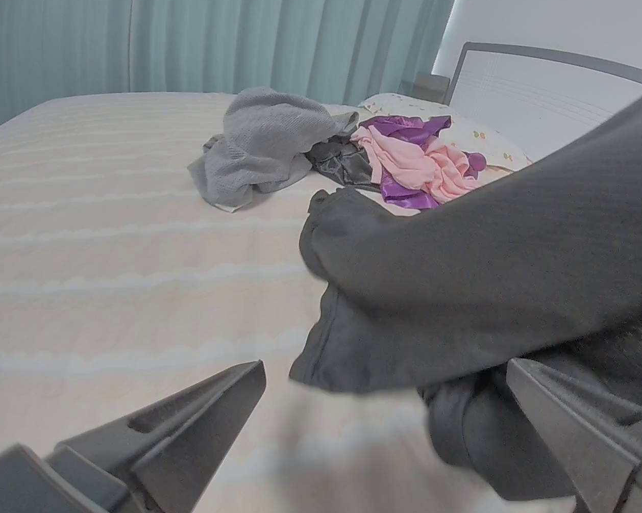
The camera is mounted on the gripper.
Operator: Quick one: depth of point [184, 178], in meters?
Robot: 0.364 m.
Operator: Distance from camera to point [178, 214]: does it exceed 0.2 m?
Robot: Yep.
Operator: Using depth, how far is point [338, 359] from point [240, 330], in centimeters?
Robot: 7.6 cm.
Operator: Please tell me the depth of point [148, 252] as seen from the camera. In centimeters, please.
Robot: 24.5 cm.
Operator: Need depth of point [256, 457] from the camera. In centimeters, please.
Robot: 13.2 cm.
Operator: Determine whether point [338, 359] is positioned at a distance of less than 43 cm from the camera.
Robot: Yep.
